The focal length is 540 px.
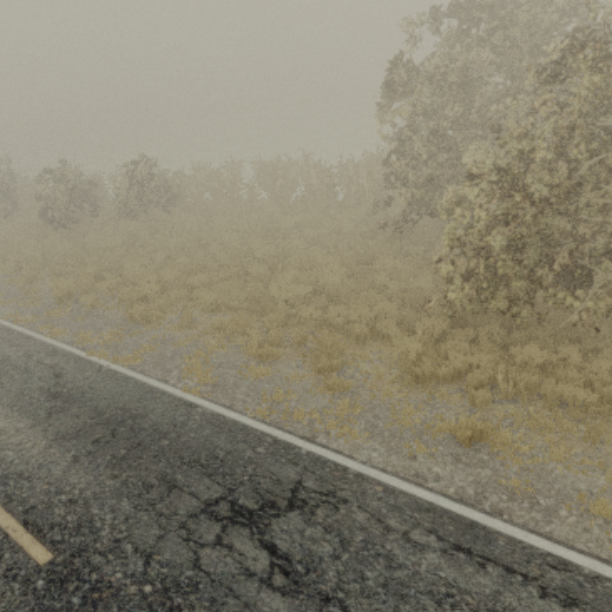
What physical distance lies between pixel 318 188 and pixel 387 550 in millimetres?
17331

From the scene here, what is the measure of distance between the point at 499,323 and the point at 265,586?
7062 millimetres

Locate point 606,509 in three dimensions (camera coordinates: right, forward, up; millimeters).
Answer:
(3464, 6709, -2407)

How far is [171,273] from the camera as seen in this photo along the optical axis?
15.7 m

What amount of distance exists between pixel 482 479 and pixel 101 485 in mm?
5284

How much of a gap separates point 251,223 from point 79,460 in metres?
14.0

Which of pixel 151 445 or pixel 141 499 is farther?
pixel 151 445

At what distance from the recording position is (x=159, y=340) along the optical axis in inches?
479

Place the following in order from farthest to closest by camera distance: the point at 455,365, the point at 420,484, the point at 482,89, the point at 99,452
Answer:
1. the point at 482,89
2. the point at 455,365
3. the point at 99,452
4. the point at 420,484

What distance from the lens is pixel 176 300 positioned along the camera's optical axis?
14353 mm

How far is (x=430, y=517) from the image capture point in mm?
6626

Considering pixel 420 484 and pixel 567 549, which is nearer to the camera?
pixel 567 549

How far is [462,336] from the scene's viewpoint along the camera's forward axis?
35.4 ft

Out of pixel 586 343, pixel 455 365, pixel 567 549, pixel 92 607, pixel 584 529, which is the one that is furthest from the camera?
pixel 586 343

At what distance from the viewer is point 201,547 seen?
6.20m

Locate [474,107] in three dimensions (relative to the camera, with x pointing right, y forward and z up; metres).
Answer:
(4.23, 14.83, 5.09)

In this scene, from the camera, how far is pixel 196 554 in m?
6.11

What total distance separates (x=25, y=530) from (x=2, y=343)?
714 cm

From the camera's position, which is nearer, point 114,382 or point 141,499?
point 141,499

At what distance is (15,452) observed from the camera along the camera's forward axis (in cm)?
811

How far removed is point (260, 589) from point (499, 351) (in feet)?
21.6

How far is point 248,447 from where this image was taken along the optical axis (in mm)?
8032

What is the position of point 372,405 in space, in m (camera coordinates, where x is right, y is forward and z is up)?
(1.06, 9.18, -1.70)
